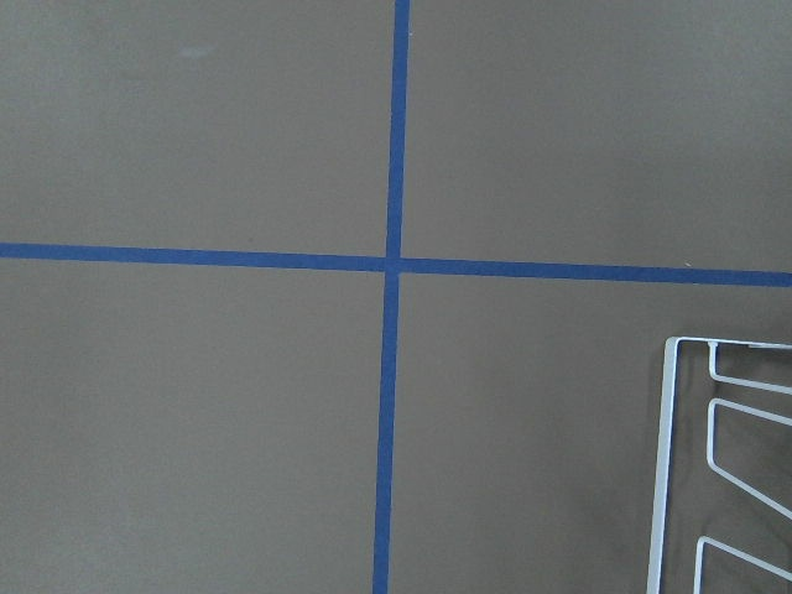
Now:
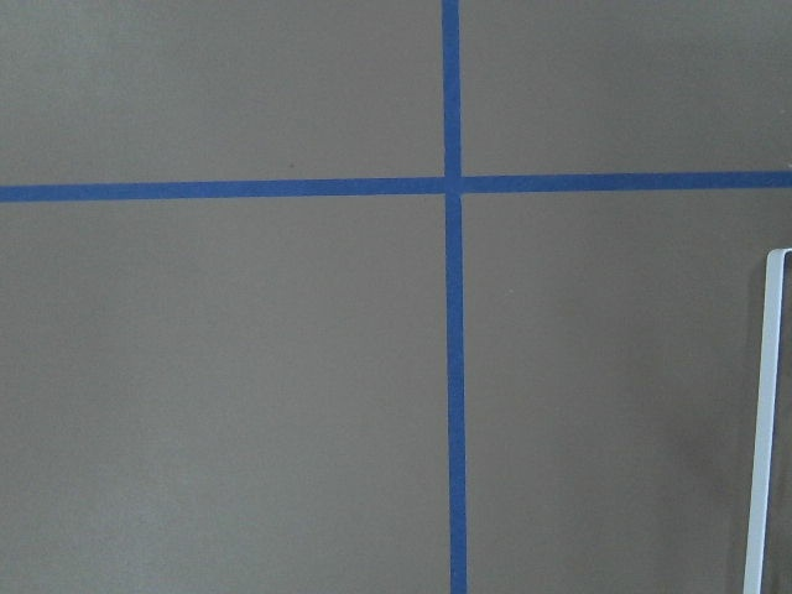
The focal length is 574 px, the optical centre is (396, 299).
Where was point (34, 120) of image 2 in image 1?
[24, 185]
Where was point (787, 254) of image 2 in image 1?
[681, 342]
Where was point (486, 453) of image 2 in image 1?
[411, 509]
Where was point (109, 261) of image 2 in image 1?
[80, 315]
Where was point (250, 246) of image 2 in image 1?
[208, 309]
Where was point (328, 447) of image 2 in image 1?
[266, 496]
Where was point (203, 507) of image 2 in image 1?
[146, 548]
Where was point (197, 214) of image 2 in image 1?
[163, 277]
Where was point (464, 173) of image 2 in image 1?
[403, 255]
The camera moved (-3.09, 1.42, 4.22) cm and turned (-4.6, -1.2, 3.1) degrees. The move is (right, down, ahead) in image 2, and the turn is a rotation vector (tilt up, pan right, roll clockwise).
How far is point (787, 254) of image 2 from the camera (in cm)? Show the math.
Same point in image 1: (681, 342)
Lens distortion: small
With the camera's turn undone = (681, 342) rotated by (4.6, 1.2, -3.1) degrees = (696, 280)
Shift in x = 696 − 787 = -91 px
Pixels from centre = 696 − 396 = 300 px
Depth = (focal length × move right − pixels from centre × move ahead) ÷ shift = (574 × (-3.09) − 300 × 4.22) ÷ (-91) = (-1773.66 − 1266) ÷ (-91) = -3039.66 ÷ (-91) = 33.4 cm
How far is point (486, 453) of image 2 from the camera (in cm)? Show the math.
Same point in image 1: (411, 509)
Lens distortion: small
With the camera's turn undone = (411, 509) rotated by (4.6, 1.2, -3.1) degrees = (432, 457)
Shift in x = 432 − 486 = -54 px
Pixels from centre = 432 − 396 = 36 px
Depth = (focal length × move right − pixels from centre × move ahead) ÷ shift = (574 × (-3.09) − 36 × 4.22) ÷ (-54) = (-1773.66 − 151.92) ÷ (-54) = -1925.58 ÷ (-54) = 35.7 cm
